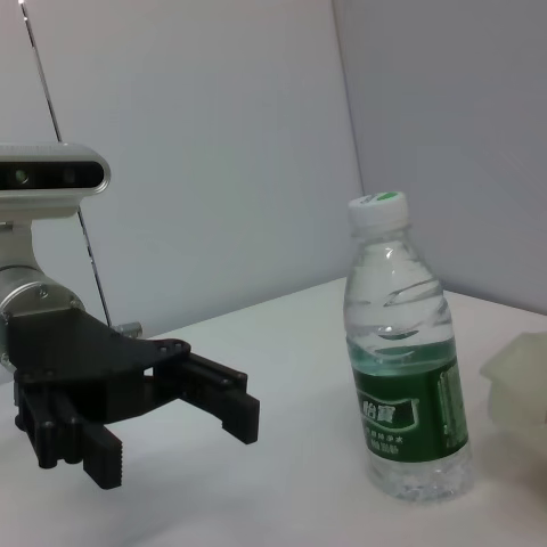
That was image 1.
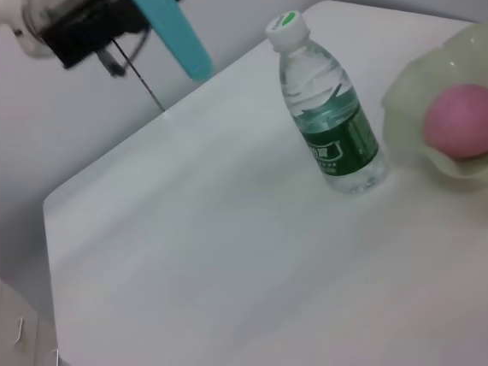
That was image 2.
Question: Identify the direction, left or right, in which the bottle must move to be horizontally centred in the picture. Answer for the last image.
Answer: left

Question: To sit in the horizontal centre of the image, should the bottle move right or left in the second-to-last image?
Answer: left

